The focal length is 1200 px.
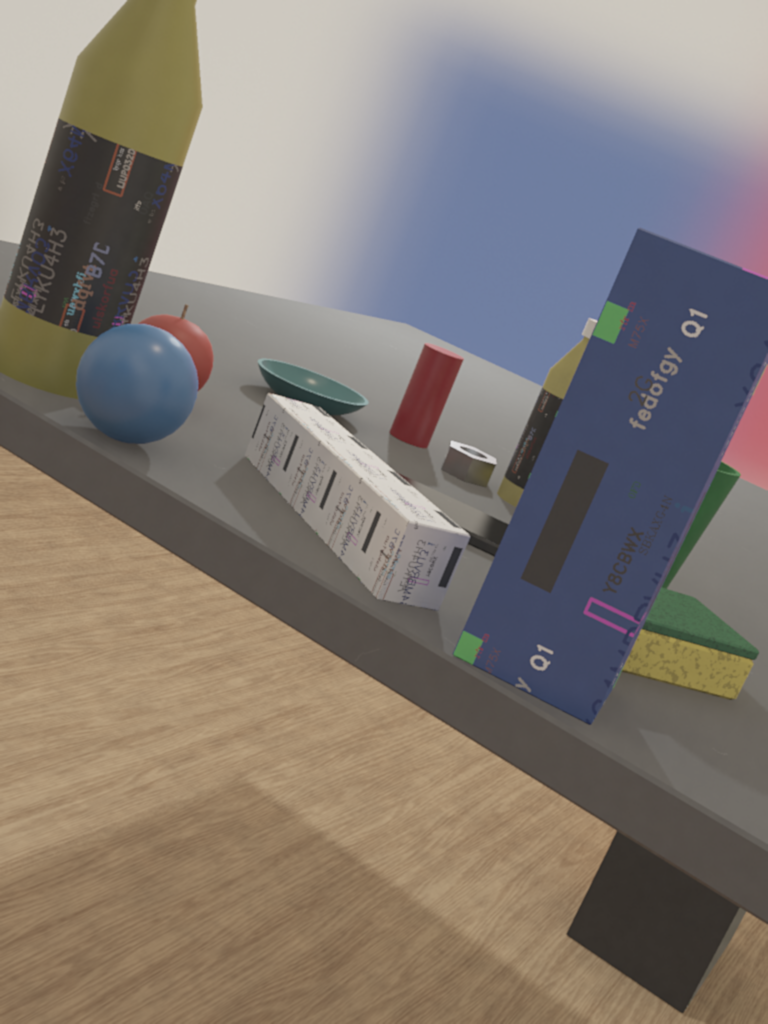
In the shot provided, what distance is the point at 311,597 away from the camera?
1.923ft

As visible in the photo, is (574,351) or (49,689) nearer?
(574,351)

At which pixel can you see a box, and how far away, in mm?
[620,474], 519 mm

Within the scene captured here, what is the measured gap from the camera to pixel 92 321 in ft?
2.329

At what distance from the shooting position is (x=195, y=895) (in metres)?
1.928

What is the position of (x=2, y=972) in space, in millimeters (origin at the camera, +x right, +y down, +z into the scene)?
(-511, 617, 1610)

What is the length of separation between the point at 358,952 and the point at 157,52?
160.8cm

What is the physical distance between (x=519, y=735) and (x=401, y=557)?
105 mm

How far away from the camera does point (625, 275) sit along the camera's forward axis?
50.8cm

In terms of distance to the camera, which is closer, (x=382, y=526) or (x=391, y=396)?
(x=382, y=526)

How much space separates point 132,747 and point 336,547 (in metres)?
1.768

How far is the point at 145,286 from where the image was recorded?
1247mm

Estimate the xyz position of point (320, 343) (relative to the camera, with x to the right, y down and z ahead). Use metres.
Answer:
(-0.071, -0.188, 1.343)

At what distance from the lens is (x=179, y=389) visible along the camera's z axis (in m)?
0.653

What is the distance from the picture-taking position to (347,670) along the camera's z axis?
9.969 ft

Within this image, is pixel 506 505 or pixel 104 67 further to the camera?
pixel 506 505

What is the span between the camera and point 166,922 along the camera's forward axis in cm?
183.8

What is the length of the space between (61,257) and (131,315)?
2.33 inches
